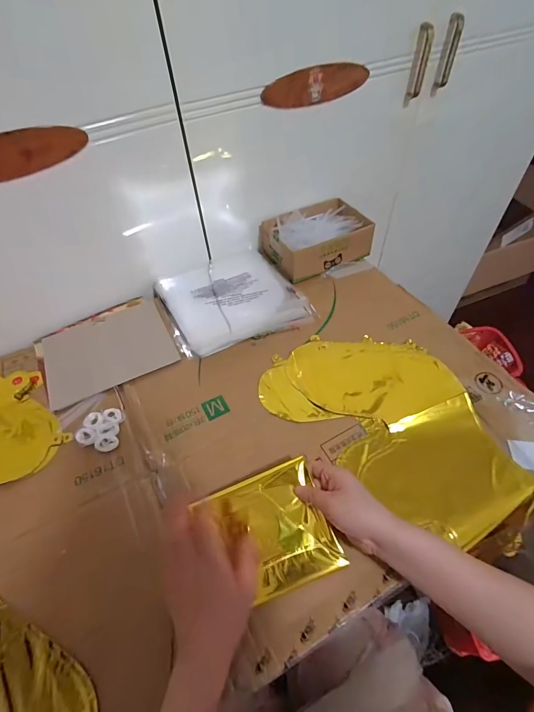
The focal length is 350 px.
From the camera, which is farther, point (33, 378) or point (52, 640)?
point (33, 378)

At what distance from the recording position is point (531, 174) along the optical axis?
57.31 inches

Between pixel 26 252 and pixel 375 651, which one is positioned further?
pixel 26 252

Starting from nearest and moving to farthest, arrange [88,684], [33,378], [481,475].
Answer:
[88,684] → [481,475] → [33,378]

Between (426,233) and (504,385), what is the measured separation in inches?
41.67

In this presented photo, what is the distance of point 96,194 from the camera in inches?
24.33

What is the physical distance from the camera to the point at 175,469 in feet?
1.517

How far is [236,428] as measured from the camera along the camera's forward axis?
496 millimetres

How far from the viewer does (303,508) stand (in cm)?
40.8

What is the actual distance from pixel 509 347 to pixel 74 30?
3.482 feet

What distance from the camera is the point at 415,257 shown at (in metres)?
1.485

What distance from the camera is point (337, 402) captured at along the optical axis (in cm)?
50.8

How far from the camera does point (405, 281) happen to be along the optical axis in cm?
156.9

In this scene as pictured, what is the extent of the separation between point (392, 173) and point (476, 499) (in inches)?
26.28

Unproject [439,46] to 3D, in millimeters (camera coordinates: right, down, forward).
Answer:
(307, -552, 630)

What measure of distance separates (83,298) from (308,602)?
62.6cm

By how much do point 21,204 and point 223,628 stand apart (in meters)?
0.652

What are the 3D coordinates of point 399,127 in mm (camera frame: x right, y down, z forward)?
(266, -461, 711)

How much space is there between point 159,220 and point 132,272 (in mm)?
116

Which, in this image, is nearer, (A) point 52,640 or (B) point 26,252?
(A) point 52,640

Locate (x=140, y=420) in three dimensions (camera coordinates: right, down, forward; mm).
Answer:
(-184, 94, 513)

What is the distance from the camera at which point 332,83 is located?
0.586 m

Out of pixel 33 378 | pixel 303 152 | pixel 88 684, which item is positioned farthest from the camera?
pixel 303 152
